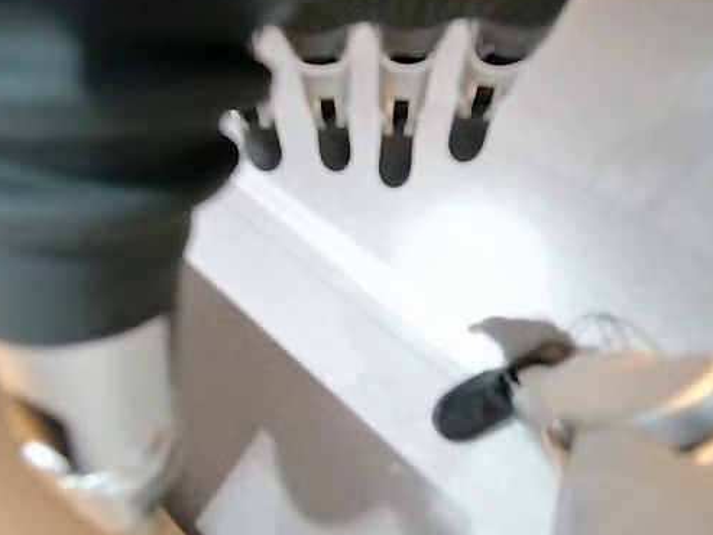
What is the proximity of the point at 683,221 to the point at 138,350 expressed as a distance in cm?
61.4

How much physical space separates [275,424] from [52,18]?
0.686m

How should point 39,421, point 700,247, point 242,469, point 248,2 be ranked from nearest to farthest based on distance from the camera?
point 248,2 < point 39,421 < point 700,247 < point 242,469

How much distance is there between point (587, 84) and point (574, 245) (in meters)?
0.202

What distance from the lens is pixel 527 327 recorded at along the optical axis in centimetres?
59.1

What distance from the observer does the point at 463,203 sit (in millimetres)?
639

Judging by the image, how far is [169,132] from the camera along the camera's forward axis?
8.1cm

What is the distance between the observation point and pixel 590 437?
24.6cm

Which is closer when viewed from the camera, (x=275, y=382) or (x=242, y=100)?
(x=242, y=100)

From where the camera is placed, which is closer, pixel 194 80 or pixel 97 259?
pixel 194 80

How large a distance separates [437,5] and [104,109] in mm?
59

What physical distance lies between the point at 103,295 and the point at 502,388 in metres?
0.507

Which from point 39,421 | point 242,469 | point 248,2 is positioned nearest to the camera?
point 248,2

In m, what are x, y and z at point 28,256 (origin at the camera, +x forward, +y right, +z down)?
(0.092, -0.068, -0.002)

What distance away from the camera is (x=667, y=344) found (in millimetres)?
542

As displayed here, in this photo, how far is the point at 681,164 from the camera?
55.5 centimetres

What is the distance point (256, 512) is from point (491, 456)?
354mm

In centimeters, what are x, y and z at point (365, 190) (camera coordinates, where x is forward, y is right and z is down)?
(68.7, 1.3, -11.6)

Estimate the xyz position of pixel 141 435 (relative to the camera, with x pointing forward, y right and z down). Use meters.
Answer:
(0.145, -0.070, 0.055)

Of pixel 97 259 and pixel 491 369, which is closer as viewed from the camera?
pixel 97 259

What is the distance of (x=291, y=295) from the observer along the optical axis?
702 millimetres

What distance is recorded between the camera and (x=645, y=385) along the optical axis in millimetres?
253

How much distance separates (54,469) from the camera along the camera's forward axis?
0.140m
